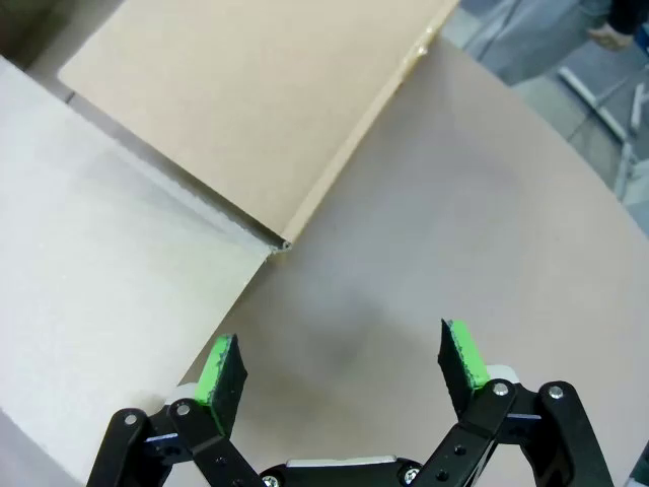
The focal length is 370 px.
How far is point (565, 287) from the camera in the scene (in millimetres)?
275

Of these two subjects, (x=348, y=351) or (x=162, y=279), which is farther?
(x=348, y=351)

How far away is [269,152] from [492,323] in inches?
8.57

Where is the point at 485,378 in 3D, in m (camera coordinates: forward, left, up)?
(0.101, -0.049, -0.039)

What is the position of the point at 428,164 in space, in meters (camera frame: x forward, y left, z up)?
(0.269, -0.078, 0.065)

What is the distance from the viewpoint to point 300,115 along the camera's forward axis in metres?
0.137

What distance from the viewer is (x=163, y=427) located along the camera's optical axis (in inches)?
3.60

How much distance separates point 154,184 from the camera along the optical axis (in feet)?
0.460

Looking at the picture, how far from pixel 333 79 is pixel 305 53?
0.052ft

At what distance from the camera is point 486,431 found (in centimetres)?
7.8

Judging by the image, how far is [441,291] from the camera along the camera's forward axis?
26.0 centimetres

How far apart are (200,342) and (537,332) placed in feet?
0.867

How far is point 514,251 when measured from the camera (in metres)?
0.271

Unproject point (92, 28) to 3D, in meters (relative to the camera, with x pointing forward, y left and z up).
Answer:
(0.242, 0.209, 0.198)

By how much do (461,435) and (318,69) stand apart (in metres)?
0.137

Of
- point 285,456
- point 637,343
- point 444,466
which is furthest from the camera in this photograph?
point 637,343

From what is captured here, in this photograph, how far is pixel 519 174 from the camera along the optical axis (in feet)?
0.919

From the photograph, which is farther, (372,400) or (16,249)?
(372,400)

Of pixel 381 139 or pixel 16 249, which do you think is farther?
pixel 381 139

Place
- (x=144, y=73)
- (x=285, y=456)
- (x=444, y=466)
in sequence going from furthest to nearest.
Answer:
(x=285, y=456)
(x=144, y=73)
(x=444, y=466)

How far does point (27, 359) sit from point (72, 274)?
1.64 inches

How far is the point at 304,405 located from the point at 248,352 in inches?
2.09

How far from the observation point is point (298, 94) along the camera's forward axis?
136 mm
